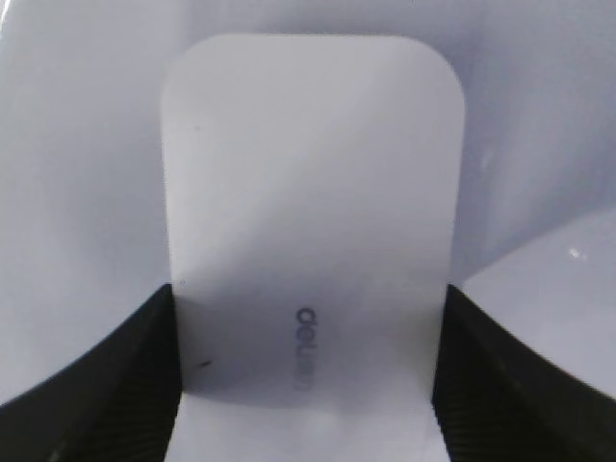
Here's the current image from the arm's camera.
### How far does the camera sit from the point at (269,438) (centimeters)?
11.6cm

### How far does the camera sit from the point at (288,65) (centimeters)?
9.1cm

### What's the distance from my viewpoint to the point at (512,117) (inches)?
4.9in

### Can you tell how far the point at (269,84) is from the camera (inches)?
3.6in

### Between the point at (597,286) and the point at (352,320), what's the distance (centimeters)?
8.3cm

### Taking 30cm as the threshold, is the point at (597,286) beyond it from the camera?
no

